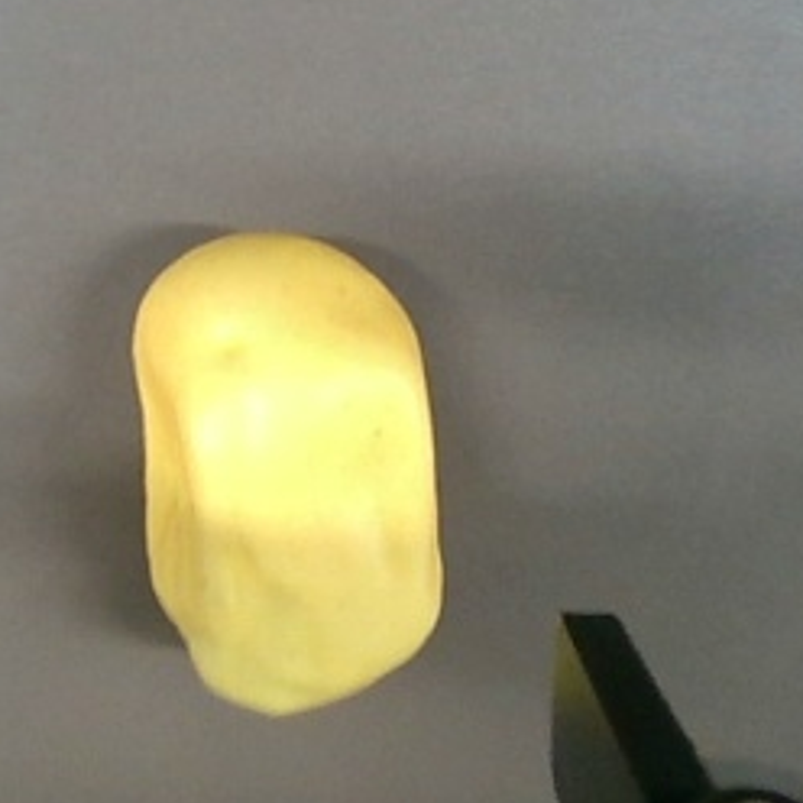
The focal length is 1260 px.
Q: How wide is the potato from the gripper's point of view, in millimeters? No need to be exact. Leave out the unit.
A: 51
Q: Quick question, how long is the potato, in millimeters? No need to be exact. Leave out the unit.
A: 83
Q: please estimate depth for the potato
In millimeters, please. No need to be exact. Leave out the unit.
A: 210
